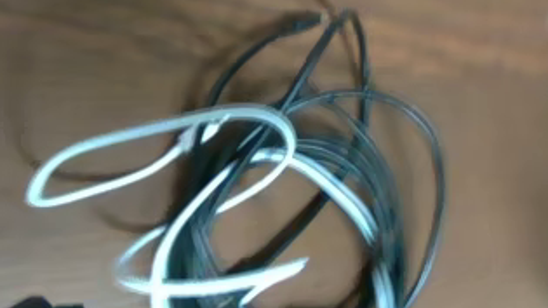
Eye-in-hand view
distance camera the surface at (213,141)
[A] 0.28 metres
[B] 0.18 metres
A
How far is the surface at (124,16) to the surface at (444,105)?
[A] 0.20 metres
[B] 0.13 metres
A
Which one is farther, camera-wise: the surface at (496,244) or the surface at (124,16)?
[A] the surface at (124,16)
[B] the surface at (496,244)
B
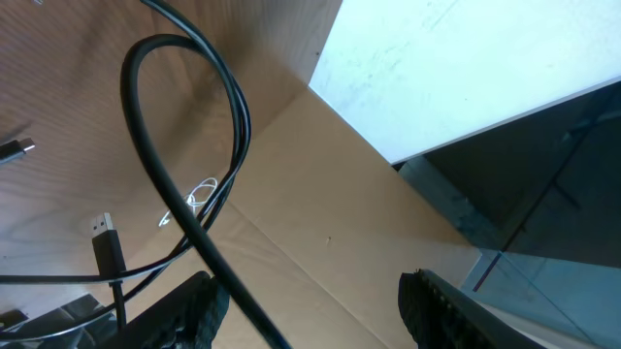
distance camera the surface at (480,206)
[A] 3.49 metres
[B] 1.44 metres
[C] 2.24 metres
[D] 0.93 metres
C
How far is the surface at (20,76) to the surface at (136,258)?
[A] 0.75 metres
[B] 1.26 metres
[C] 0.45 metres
A
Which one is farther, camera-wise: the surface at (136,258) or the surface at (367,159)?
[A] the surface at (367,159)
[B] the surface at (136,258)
A
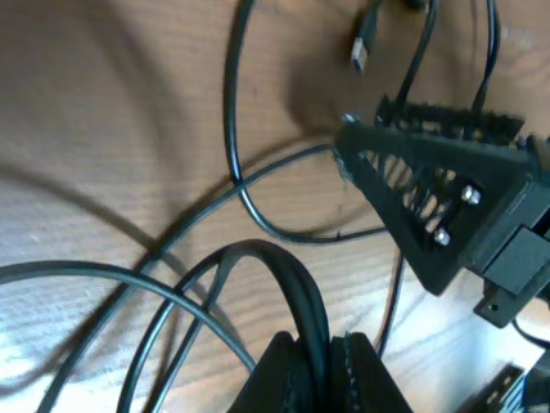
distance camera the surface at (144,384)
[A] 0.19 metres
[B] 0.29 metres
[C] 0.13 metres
A
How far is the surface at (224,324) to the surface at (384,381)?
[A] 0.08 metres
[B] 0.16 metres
B
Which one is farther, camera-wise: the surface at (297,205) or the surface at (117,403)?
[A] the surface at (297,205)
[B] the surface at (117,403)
A
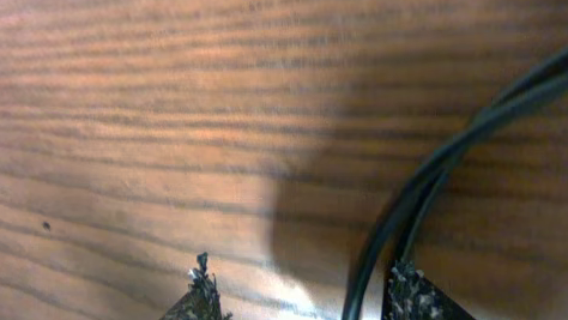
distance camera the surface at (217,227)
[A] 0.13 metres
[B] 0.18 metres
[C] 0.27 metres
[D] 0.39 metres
A
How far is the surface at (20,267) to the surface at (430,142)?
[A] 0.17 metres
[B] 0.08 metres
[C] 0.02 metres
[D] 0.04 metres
A
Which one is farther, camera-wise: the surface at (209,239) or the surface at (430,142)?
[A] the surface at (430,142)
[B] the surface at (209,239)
B
